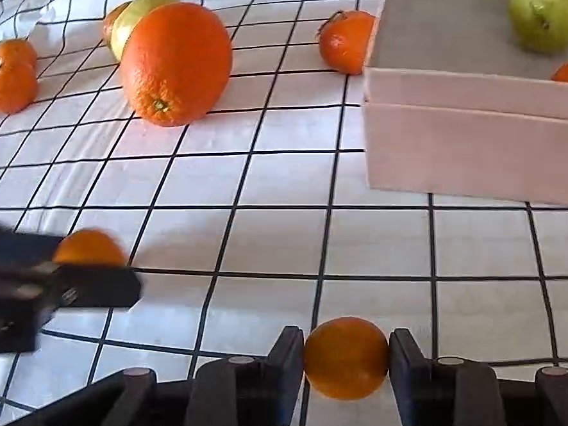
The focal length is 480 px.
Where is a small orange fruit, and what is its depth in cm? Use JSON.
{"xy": [347, 350], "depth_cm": 13.6}
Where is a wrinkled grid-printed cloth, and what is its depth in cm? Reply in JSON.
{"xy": [248, 218], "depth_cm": 22.7}
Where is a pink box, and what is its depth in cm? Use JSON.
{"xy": [465, 113], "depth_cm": 18.3}
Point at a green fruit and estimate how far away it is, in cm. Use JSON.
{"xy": [547, 0], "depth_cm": 25.8}
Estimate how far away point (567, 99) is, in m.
0.17
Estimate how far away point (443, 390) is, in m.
0.10
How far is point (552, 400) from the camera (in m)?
0.07
